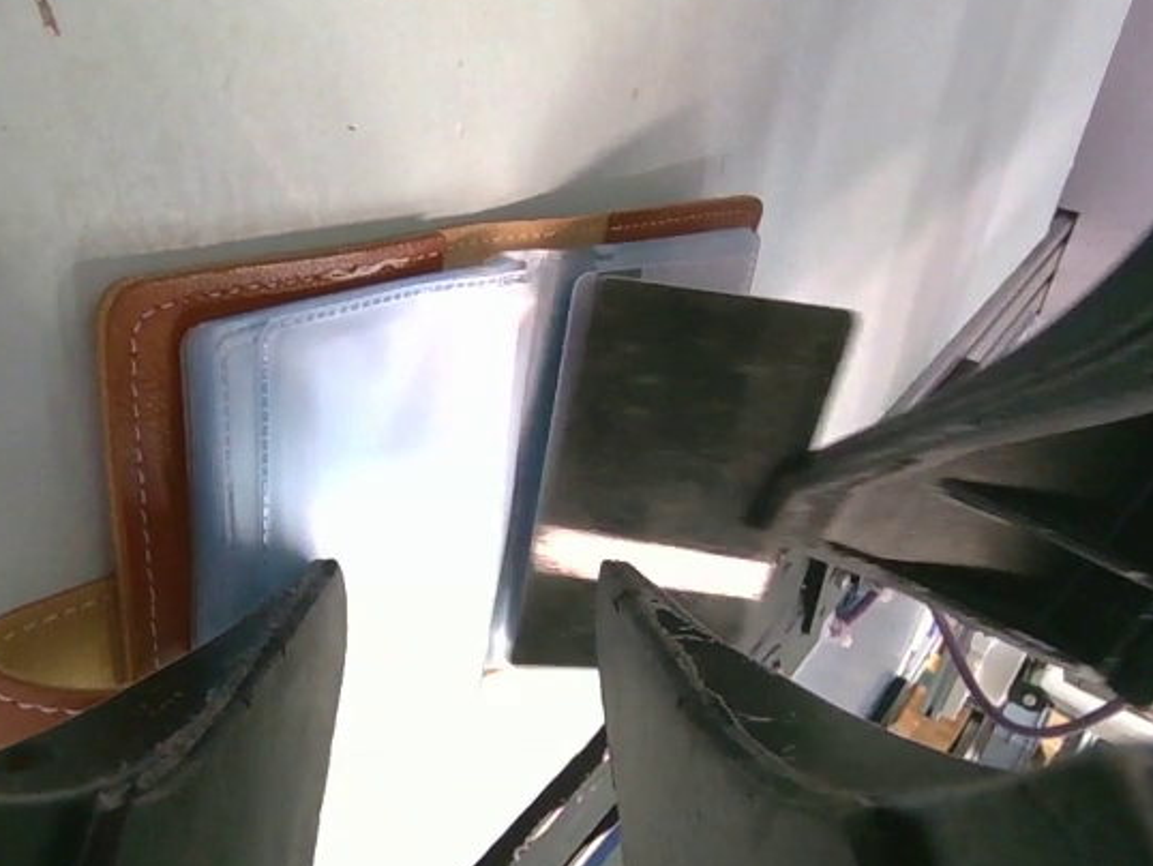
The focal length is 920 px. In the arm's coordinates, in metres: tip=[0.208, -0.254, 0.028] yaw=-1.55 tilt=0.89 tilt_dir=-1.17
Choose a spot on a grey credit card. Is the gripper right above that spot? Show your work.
Grey credit card: pixel (699, 369)
Spot straight below the gripper: (389, 536)
Error right in the picture ≈ 0.064 m
Error up in the picture ≈ 0.015 m
Picture right, in the arm's axes = (cos(yaw), sin(yaw)) = (cos(-1.55), sin(-1.55)) = (0.021, -1.000)
Picture up, in the arm's axes = (-sin(yaw), cos(yaw)) = (1.000, 0.021)
Move = error right × picture right + error up × picture up = 0.064 × (0.021, -1.000) + 0.015 × (1.000, 0.021) = (0.016, -0.064) m
Target = tip + move = (0.208, -0.254) + (0.016, -0.064) = (0.224, -0.318) m
Distance to move = √(0.016² + (-0.064)²) = 0.066 m
Lined up (within 0.02 m)? 0.066 ≥ 0.02, so no
